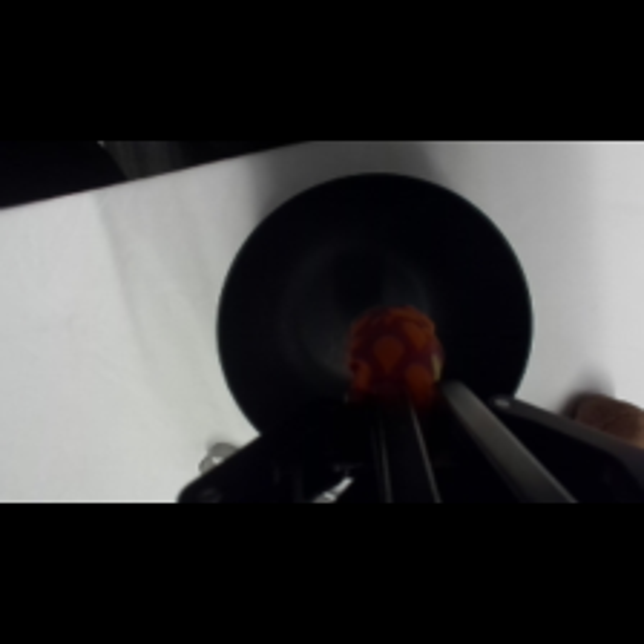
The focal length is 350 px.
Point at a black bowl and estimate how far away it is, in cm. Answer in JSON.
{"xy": [337, 251], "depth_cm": 24.3}
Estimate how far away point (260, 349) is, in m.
0.226
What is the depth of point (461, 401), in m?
0.104
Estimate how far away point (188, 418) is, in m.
0.269
